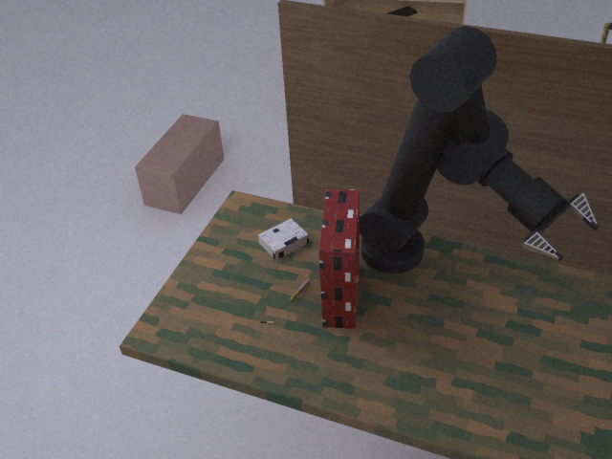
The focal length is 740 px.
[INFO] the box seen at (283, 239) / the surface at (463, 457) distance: 2.0 feet
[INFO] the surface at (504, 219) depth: 6.5 feet
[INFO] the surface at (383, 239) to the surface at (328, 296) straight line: 0.6 feet
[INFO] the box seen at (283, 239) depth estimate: 5.2 feet
